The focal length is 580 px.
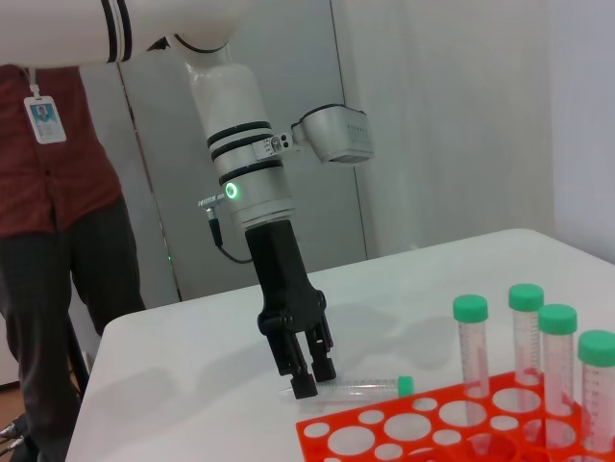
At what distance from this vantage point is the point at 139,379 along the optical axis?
685 millimetres

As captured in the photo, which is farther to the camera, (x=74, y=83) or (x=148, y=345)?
(x=74, y=83)

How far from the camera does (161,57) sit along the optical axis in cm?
166.0

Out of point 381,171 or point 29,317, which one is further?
point 381,171

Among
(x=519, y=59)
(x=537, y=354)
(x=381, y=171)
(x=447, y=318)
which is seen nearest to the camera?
(x=537, y=354)

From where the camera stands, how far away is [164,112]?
1703mm

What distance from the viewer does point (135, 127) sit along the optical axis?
5.611ft

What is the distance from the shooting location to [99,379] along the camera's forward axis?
2.303 feet

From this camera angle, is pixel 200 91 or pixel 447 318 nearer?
pixel 200 91

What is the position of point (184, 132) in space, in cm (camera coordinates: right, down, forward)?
(-38.4, -29.8, 172.9)

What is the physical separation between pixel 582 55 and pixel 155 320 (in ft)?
2.243

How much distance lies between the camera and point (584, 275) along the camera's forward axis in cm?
75.5

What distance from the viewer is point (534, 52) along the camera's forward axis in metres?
0.906

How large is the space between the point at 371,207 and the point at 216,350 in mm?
1110

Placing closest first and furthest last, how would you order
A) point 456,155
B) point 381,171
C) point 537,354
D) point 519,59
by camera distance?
point 537,354
point 519,59
point 456,155
point 381,171

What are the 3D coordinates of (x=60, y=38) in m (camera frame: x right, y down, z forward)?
(-0.198, -0.151, 0.459)

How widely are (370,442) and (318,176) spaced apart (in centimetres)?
141.3

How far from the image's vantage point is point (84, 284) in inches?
53.42

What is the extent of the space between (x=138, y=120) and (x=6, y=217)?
601 mm

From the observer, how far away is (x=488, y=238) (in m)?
0.956

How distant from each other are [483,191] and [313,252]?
33.30 inches

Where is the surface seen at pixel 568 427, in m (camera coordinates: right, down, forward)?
(0.172, 0.131, 0.396)

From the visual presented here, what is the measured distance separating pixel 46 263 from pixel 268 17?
2.960 feet
